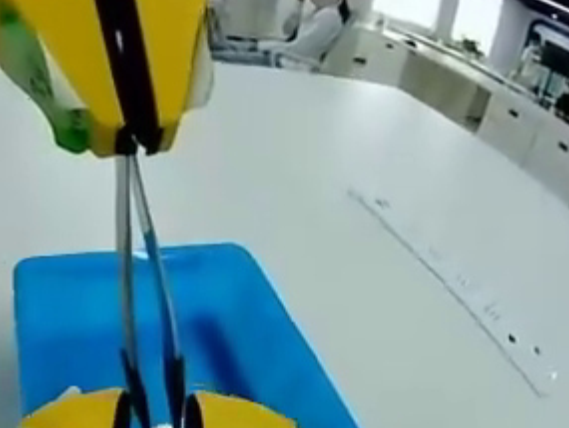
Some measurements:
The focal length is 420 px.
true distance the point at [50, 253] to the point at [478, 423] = 31cm.
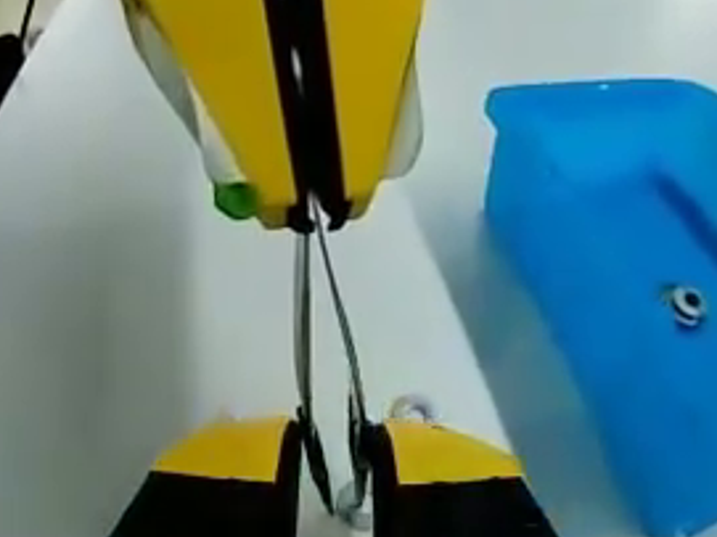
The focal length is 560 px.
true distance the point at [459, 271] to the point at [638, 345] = 8cm.
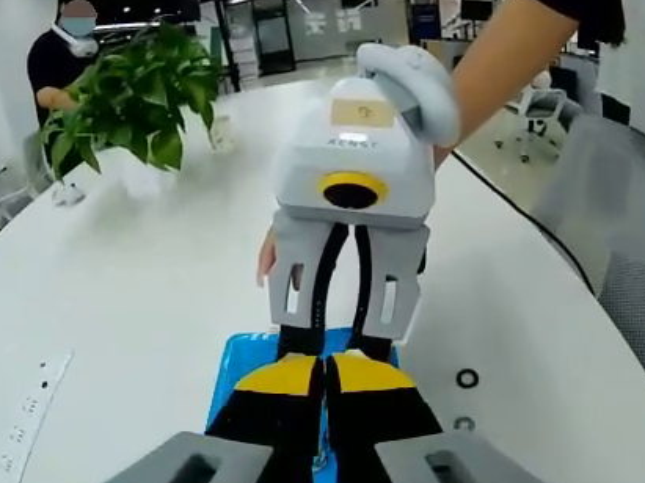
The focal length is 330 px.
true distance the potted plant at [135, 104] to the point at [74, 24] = 108cm.
